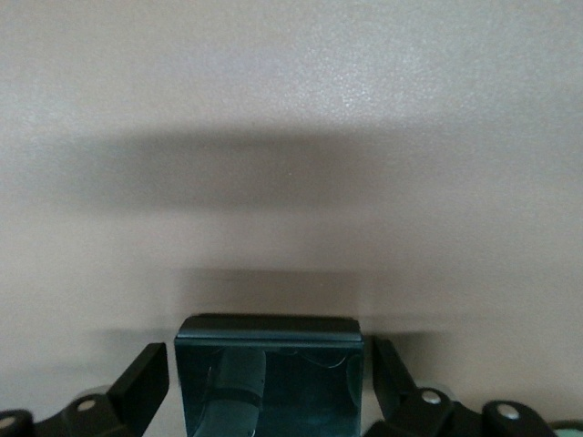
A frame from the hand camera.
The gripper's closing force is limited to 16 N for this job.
please estimate depth for pixel [267, 88] Answer: 0.123 m, roughly.
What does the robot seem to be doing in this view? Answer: It seems to be positioning its gripper at a dark, glossy object in front of a pale surface.
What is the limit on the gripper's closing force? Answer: 16 N
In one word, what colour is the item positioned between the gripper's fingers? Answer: Black
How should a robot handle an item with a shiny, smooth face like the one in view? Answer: Grip it gently by its sides so the glossy face doesn't get scratched.
I want to know how far pixel [99, 364] is from the camera. Answer: Its depth is about 0.157 m.
